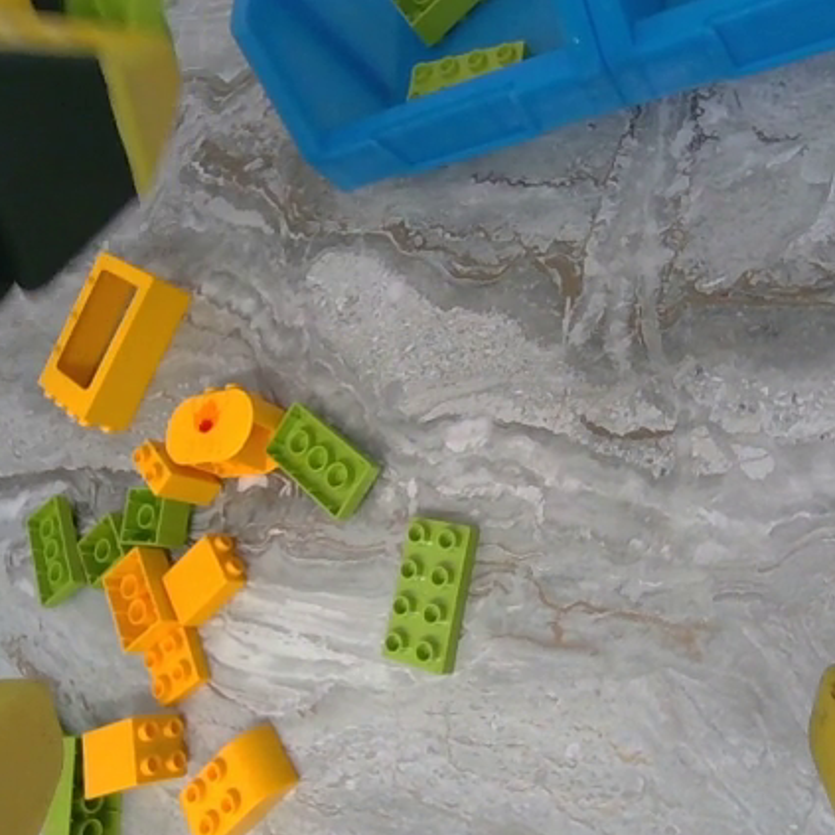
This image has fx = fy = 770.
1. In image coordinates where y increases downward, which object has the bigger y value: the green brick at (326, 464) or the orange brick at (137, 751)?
the orange brick
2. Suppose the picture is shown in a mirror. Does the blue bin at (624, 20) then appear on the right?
no
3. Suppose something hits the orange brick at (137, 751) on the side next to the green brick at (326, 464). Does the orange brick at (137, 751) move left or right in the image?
left
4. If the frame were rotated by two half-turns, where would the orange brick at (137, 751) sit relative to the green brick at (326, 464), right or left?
left
